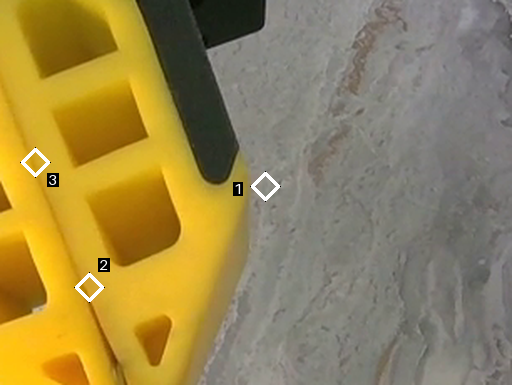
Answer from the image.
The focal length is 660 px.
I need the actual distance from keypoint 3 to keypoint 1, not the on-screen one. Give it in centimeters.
20.2 centimetres.

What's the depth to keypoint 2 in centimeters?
8.3 centimetres.

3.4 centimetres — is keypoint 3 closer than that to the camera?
No.

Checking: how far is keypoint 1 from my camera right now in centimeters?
28.2 centimetres.

